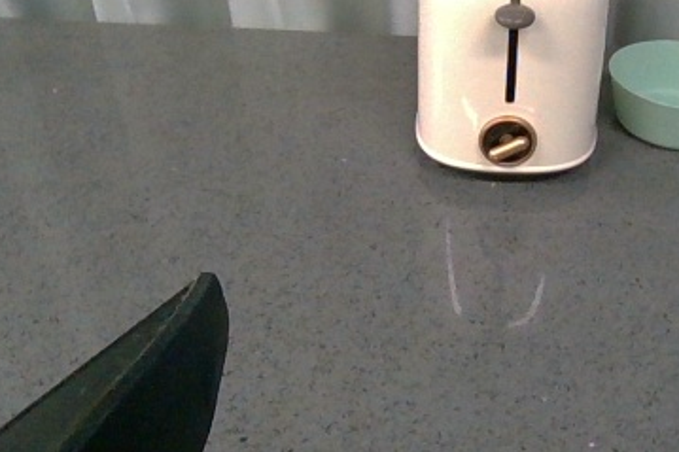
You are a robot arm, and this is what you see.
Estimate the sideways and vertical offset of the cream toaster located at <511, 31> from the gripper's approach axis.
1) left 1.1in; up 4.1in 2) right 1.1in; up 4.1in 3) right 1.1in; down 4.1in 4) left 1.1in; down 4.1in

3

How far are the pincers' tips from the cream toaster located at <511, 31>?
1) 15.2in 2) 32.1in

1

